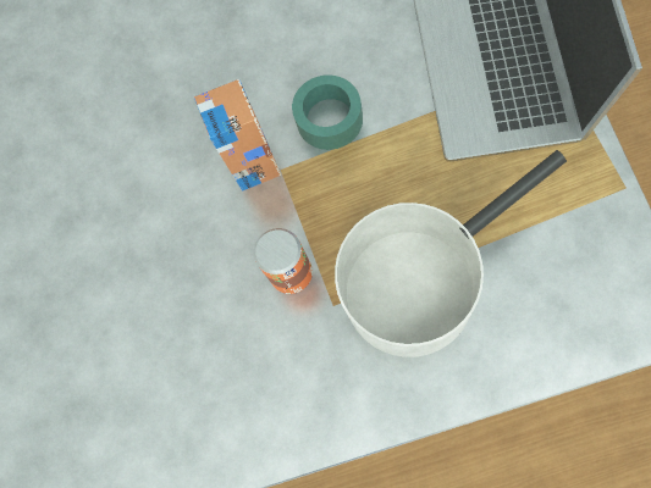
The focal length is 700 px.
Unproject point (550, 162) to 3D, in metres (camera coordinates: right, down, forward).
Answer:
(0.307, -0.111, 0.927)

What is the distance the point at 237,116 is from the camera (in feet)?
3.113

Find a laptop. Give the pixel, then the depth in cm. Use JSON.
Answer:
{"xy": [528, 50], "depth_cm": 112.7}

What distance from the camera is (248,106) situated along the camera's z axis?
37.46 inches

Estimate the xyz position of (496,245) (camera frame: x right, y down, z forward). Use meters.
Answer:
(0.261, 0.003, 1.047)

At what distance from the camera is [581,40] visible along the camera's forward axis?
40.47 inches

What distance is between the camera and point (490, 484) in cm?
154.8

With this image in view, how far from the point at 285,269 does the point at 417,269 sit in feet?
0.709

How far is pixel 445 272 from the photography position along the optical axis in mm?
1040

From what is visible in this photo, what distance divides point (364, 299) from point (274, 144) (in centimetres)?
30.1

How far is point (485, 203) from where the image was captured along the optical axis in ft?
3.509

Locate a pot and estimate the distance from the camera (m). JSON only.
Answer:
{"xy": [419, 270], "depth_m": 1.046}

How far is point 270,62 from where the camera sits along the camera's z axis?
3.910ft

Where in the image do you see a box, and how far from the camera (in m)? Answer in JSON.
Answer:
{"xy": [237, 134], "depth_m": 0.962}

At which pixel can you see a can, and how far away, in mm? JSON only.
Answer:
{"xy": [283, 260], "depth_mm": 952}

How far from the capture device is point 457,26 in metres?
1.158
